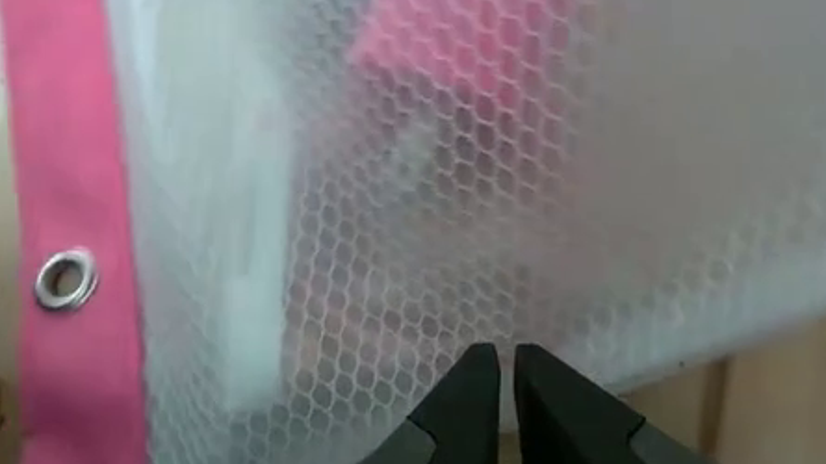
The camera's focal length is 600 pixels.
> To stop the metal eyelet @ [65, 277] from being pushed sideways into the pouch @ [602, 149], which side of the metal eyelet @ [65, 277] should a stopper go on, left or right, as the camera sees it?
right
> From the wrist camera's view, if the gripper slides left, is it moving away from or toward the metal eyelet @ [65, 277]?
toward
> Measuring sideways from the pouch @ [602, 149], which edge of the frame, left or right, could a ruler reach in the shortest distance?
right
